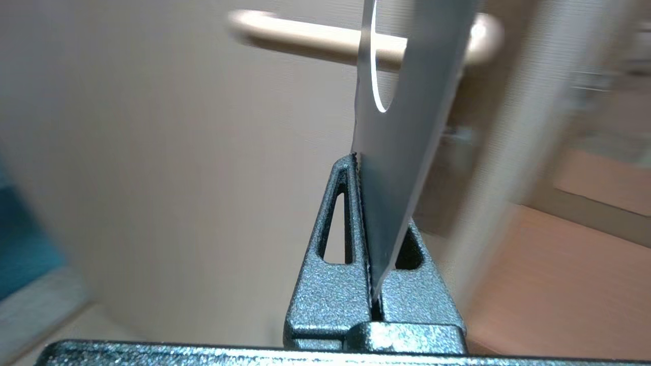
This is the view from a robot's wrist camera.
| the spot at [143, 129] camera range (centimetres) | 41.5 |
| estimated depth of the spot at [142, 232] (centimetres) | 57.5 |
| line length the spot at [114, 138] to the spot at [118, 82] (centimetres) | 10.3 |
